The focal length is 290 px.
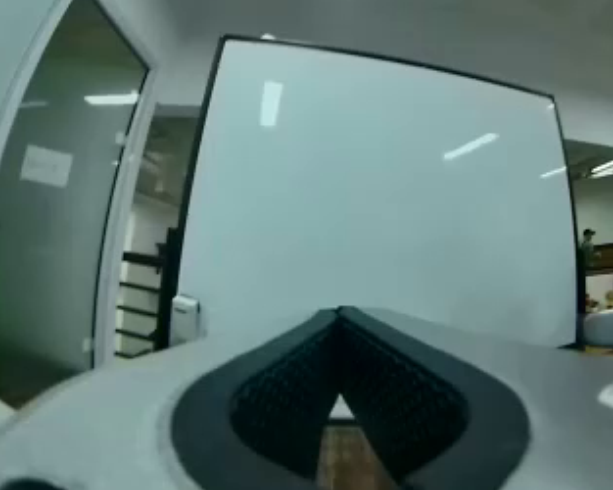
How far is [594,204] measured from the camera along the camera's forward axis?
8.870ft

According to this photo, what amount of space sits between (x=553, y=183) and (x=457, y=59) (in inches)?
68.04

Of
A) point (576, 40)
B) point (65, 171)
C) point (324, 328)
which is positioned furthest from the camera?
point (576, 40)

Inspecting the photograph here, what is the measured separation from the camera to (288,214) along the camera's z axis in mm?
710

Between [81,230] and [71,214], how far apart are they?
128mm

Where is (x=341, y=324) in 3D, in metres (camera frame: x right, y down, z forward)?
(0.013, 0.030, 0.112)

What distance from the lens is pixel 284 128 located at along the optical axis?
2.338 ft

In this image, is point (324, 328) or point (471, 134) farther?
point (471, 134)

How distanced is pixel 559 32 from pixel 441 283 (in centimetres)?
305.0

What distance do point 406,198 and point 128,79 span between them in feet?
6.815

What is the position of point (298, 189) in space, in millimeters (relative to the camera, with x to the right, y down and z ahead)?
(-20, -135, 713)

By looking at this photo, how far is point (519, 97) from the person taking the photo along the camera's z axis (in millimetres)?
775

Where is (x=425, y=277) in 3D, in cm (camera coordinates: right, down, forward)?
(30.1, 9.0, 73.3)

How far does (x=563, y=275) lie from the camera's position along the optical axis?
0.771 metres

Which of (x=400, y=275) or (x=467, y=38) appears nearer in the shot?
(x=400, y=275)

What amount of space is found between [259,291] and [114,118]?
6.006 ft

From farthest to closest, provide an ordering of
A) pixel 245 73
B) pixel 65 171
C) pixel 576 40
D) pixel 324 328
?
1. pixel 576 40
2. pixel 65 171
3. pixel 245 73
4. pixel 324 328

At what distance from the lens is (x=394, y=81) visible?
74.0 centimetres

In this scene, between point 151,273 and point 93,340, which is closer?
point 93,340

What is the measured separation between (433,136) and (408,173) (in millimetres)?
145

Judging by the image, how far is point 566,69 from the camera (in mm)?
1764

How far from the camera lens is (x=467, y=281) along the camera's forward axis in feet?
2.436

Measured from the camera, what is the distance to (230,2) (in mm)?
1970
